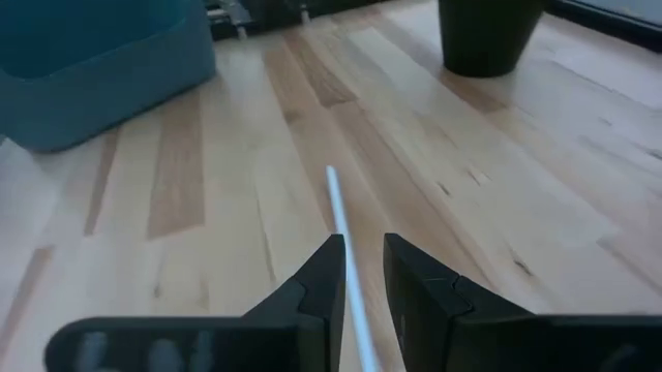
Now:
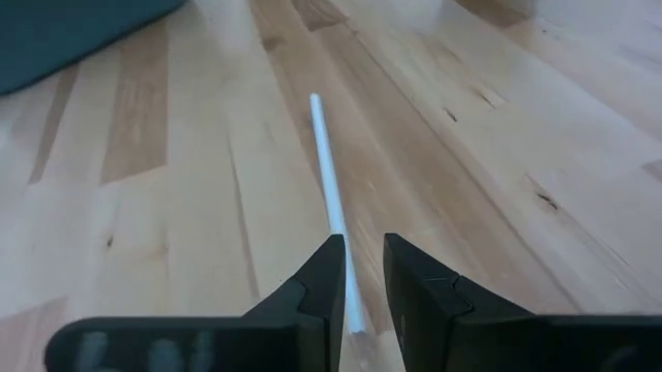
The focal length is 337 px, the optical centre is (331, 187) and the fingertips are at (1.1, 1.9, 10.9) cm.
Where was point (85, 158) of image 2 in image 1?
[132, 214]
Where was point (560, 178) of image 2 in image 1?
[533, 247]
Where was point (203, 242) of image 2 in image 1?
[239, 293]
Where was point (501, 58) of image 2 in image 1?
[485, 140]
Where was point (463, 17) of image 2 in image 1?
[454, 102]
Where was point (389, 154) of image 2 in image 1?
[394, 222]
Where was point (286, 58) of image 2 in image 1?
[304, 131]
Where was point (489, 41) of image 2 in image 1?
[476, 125]
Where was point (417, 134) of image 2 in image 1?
[416, 206]
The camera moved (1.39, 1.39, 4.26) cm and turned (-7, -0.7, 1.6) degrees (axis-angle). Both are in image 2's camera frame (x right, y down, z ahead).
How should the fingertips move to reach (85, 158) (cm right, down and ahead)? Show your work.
Match in image 1: (132, 214)
Lens distortion: small
With the camera's turn undone = (132, 214) rotated by (7, 0.7, -1.6) degrees = (138, 178)
Disparity in x = 138 − 85 = 53 px
Pixels from centre = 138 − 331 = -193 px
Depth = (focal length × move right − pixels from centre × move ahead) ÷ disparity = (337 × 1.39 − (-193) × 4.26) ÷ 53 = (468.43 − (-822.18)) ÷ 53 = 1290.61 ÷ 53 = 24.4 cm
Right of the camera ≈ -18.1 cm
Down from the camera ≈ -2.1 cm
Offset = (right, down, depth) − fingertips = (-18.1, -2.1, 24.4) − (1.1, 1.9, 10.9) = (-19.2, -4.0, 13.5) cm
Between the fingers? no
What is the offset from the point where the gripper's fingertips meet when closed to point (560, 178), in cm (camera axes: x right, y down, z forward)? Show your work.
Match in image 1: (533, 247)
Lens distortion: small
With the camera's turn undone = (533, 247) rotated by (7, 0.7, -1.6) degrees = (537, 200)
Disparity in x = 537 − 560 = -23 px
Pixels from centre = 537 − 331 = 206 px
Depth = (focal length × move right − pixels from centre × move ahead) ÷ disparity = (337 × 1.39 − 206 × 4.26) ÷ (-23) = (468.43 − 877.56) ÷ (-23) = -409.13 ÷ (-23) = 17.8 cm
Right of the camera = (x − centre x) × depth ÷ focal length = (560 − 331) × 17.8 ÷ 337 = 12.1 cm
Down from the camera = (y − centre y) × depth ÷ focal length = (178 − 187) × 17.8 ÷ 337 = -0.5 cm
Offset = (right, down, depth) − fingertips = (12.1, -0.5, 17.8) − (1.1, 1.9, 10.9) = (11.0, -2.4, 6.9) cm
Between the fingers? no
